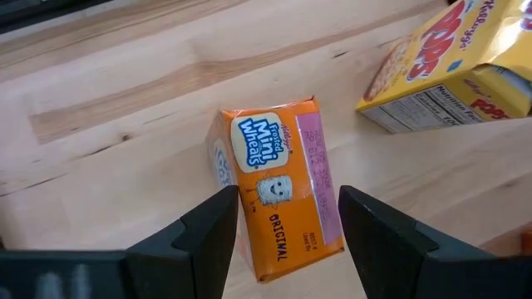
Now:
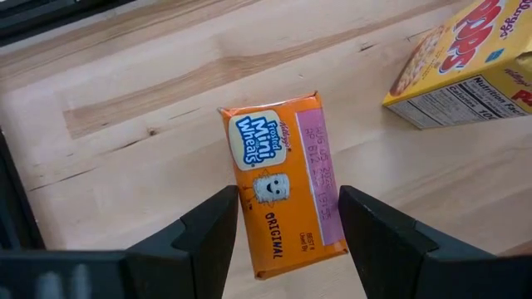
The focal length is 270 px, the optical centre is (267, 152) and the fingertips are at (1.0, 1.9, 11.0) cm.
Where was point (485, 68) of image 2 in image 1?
[447, 77]
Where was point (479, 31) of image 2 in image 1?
[442, 42]
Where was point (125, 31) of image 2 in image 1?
[96, 33]
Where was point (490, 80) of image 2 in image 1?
[451, 88]
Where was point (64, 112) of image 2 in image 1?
[30, 117]
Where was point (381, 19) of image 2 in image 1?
[354, 26]
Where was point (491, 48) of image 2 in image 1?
[452, 59]
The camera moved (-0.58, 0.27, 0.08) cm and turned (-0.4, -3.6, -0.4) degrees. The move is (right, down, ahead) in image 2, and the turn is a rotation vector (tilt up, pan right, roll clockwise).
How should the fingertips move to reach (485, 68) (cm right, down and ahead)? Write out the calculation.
Same point in image 1: (447, 77)
Lens distortion: small, but the parallax is too slight for a reliable depth
Estimated depth: about 13.4 cm
Right of the camera: about 11.0 cm
Down from the camera: about -4.2 cm
From the fingertips = (right, down, depth) - fingertips = (11.0, -4.2, 13.4) - (1.0, 1.9, 11.0) = (10.0, -6.1, 2.4) cm
Between the fingers? no
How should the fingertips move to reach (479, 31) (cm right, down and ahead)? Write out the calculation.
Same point in image 1: (442, 42)
Lens distortion: small, but the parallax is too slight for a reliable depth
Estimated depth: about 15.7 cm
Right of the camera: about 12.5 cm
Down from the camera: about -7.1 cm
From the fingertips = (right, down, depth) - fingertips = (12.5, -7.1, 15.7) - (1.0, 1.9, 11.0) = (11.5, -9.0, 4.7) cm
Between the fingers? no
